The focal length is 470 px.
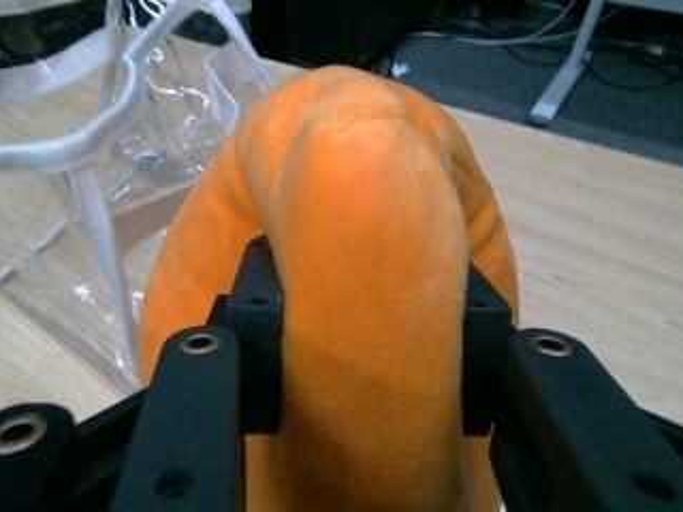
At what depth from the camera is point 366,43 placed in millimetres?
1587

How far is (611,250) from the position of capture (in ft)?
1.21

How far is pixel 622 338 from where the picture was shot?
32.1 centimetres

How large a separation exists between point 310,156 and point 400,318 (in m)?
0.03

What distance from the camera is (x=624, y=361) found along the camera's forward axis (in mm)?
311

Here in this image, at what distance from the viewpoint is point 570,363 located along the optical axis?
0.235 ft

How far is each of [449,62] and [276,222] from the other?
6.067 ft

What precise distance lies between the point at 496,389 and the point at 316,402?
3.1 centimetres

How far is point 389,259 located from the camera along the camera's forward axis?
2.80 inches

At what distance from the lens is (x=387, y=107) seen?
77 mm

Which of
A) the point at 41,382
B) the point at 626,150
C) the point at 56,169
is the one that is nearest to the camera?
the point at 56,169

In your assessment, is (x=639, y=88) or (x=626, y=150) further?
(x=639, y=88)

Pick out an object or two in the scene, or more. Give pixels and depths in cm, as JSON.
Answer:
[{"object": "soft orange plush toy", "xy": [361, 214], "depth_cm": 7.1}]

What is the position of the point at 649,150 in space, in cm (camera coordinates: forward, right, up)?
(138.9, 88.5, 30.5)

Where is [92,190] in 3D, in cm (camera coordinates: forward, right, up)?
(16.1, -9.0, 2.4)

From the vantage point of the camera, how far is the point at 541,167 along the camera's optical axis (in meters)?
0.43

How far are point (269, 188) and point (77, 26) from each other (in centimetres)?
36.1

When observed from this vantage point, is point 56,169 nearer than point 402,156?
No
